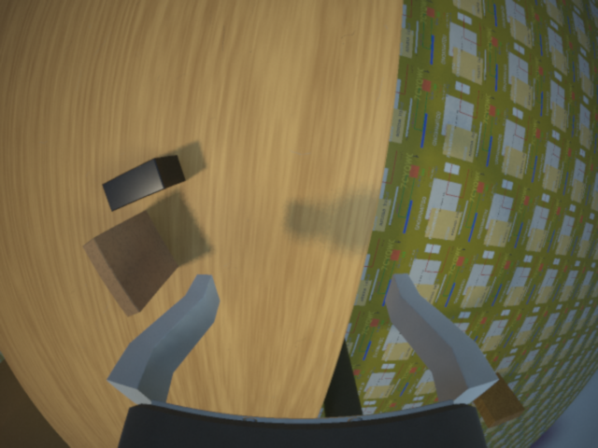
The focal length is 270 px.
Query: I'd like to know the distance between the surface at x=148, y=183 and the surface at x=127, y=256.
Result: 57 mm
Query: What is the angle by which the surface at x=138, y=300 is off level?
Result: 89 deg
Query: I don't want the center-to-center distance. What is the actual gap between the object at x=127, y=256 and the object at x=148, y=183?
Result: 11 mm
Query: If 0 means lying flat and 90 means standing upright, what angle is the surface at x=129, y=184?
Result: 0 deg
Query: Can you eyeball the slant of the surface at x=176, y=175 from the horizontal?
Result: 90 deg
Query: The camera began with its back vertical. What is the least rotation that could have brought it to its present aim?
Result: 73 deg
